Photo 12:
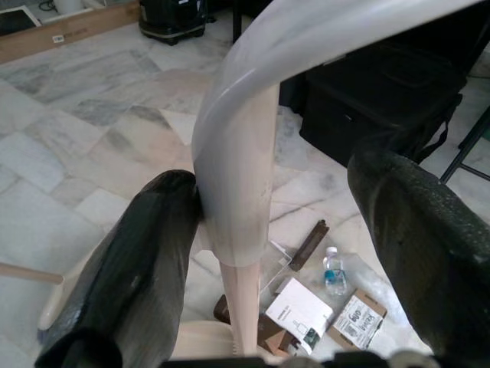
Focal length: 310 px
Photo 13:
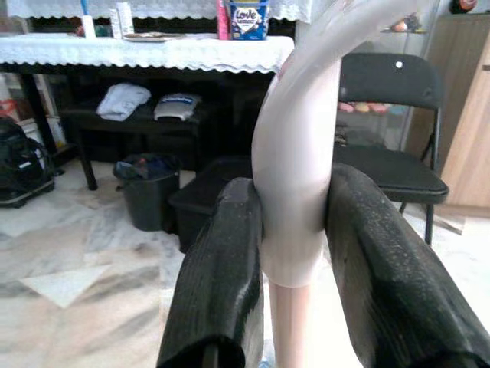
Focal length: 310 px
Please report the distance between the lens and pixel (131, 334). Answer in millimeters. 894 millimetres
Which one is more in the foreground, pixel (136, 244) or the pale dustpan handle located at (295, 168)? The pale dustpan handle located at (295, 168)
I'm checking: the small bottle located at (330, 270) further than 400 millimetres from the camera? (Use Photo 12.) Yes
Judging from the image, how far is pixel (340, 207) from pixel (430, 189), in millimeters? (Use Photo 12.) 898 millimetres
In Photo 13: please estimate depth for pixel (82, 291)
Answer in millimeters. 1015 millimetres
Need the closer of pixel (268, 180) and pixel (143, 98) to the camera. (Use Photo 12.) Pixel (268, 180)
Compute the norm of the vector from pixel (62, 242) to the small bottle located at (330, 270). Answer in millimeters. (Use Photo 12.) 726 millimetres
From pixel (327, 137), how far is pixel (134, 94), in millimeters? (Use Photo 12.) 808 millimetres
